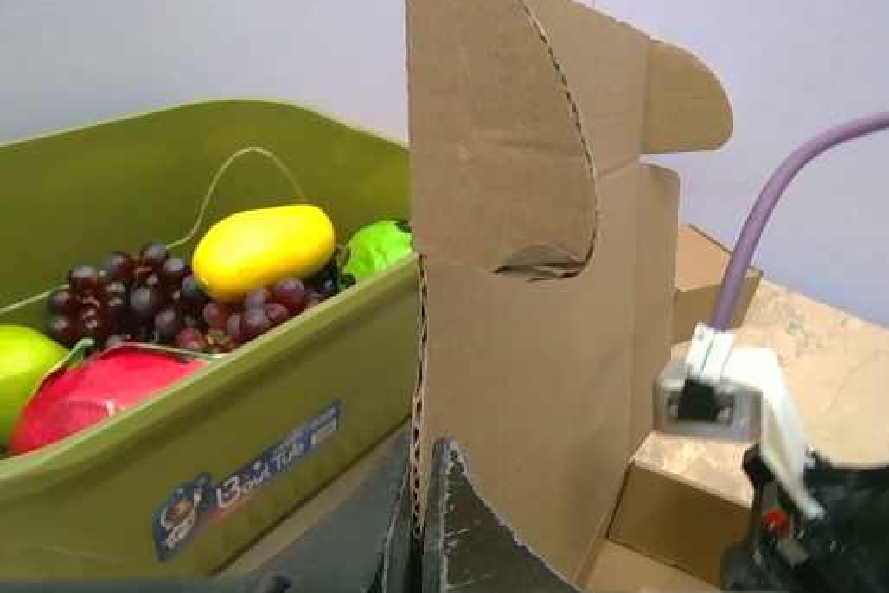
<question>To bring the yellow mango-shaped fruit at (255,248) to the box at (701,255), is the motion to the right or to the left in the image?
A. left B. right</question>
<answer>B. right</answer>
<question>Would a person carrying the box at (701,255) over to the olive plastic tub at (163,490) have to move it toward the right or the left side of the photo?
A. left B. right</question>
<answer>A. left</answer>
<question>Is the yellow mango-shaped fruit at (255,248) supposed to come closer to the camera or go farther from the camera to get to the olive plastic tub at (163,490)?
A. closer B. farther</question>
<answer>A. closer</answer>
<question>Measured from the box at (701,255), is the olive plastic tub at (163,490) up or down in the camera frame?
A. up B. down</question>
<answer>B. down</answer>
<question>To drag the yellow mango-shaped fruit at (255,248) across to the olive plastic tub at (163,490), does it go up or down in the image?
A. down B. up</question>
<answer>A. down</answer>
